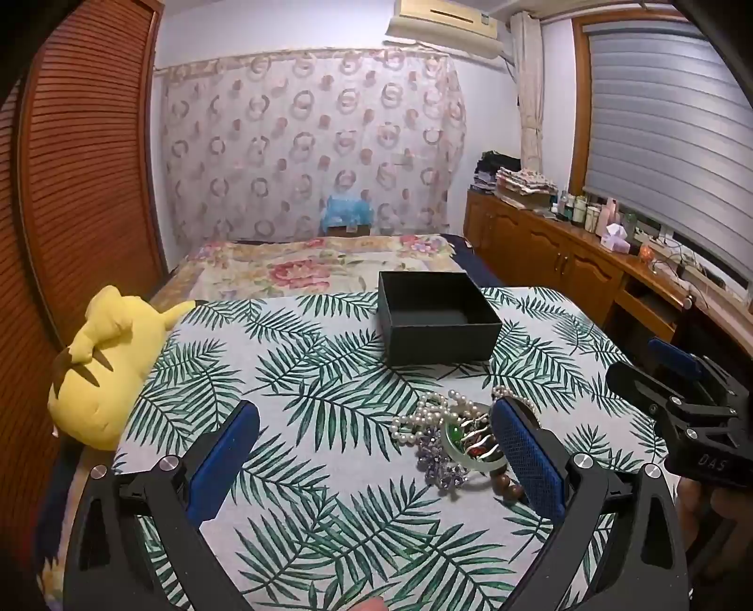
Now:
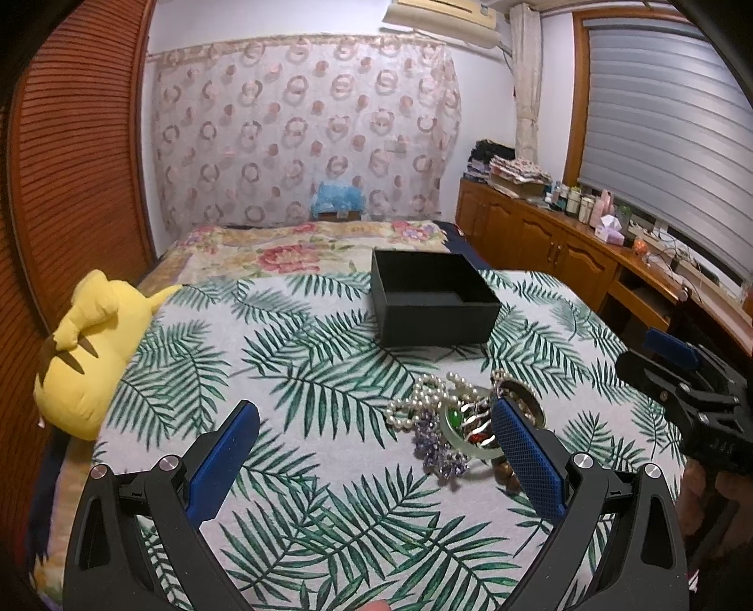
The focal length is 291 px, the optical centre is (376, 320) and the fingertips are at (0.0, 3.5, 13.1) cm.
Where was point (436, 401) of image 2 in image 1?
[438, 417]
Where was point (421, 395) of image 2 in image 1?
[424, 412]
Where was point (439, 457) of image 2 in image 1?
[440, 469]
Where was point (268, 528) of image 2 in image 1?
[280, 534]
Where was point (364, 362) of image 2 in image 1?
[372, 380]
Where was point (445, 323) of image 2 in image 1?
[448, 342]
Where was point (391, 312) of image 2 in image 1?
[396, 333]
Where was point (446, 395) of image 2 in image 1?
[447, 412]
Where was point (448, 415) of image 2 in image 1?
[449, 430]
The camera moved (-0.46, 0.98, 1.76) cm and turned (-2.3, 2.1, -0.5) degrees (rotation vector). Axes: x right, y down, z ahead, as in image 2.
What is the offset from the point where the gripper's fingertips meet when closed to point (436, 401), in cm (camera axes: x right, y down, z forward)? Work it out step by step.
Match in image 1: (438, 417)
Lens distortion: too large to triangulate
Depth by eye ≈ 22.3 cm
Right of the camera ≈ 4.8 cm
Down from the camera ≈ 6.5 cm
Offset = (right, down, depth) - fingertips = (4.8, 6.5, 22.3) - (0.0, 3.5, 13.1) = (4.8, 3.0, 9.2) cm
Is that point where the fingertips would close? no
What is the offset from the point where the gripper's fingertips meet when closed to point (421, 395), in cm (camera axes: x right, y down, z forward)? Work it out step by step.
Match in image 1: (424, 412)
Lens distortion: small
Without the rotation = (424, 412) rotated by (2.3, -2.1, 0.5) degrees = (412, 399)
Disparity in x = 412 - 421 = -9 px, too small to triangulate
Depth by eye ≈ 24.0 cm
Right of the camera ≈ 3.9 cm
Down from the camera ≈ 6.4 cm
Offset = (right, down, depth) - fingertips = (3.9, 6.4, 24.0) - (0.0, 3.5, 13.1) = (3.9, 2.9, 10.9) cm
Is that point where the fingertips would close? no
